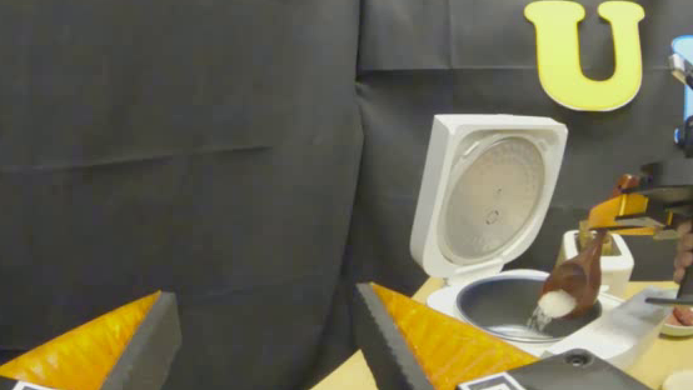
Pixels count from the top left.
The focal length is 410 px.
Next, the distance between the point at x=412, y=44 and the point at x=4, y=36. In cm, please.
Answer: Roughly 109.3 centimetres
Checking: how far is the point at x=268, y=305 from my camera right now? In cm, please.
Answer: Roughly 105.4 centimetres
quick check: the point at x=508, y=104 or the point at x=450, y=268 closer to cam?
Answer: The point at x=450, y=268
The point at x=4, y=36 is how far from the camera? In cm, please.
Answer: Roughly 38.3 centimetres
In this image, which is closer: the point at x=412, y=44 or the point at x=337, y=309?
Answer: The point at x=412, y=44
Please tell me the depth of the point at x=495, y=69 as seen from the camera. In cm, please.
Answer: Roughly 104.9 centimetres
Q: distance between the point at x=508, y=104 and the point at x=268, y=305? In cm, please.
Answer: Roughly 90.9 centimetres
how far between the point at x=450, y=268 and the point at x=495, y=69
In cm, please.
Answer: Roughly 72.4 centimetres
